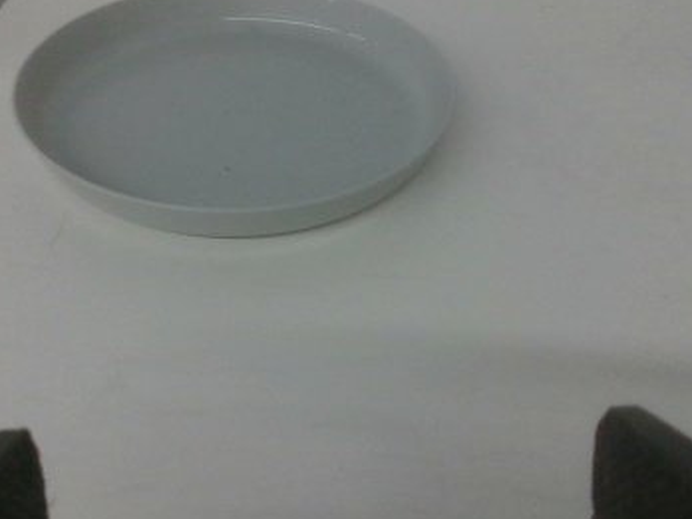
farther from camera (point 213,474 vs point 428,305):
point 428,305
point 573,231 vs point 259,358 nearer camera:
point 259,358
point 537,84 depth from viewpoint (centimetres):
42
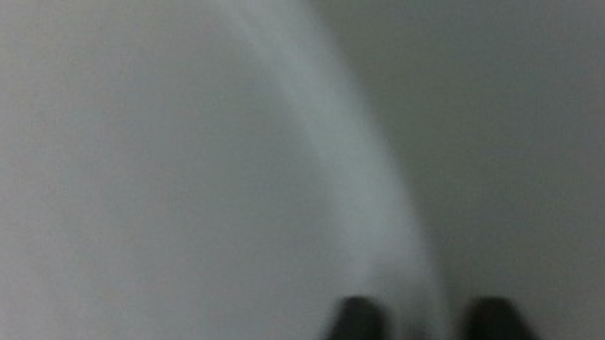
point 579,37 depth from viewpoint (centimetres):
12
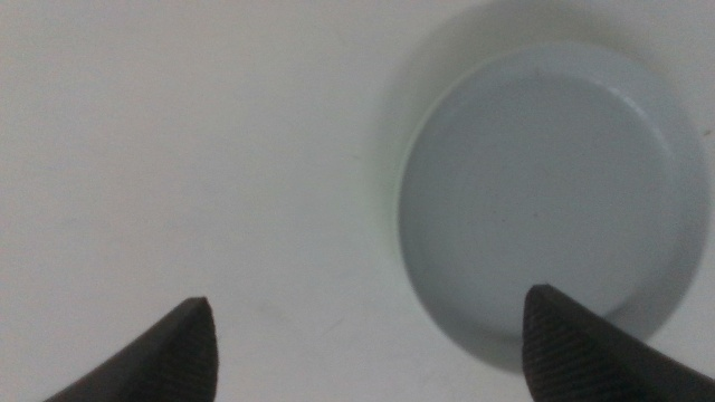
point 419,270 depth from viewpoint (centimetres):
29
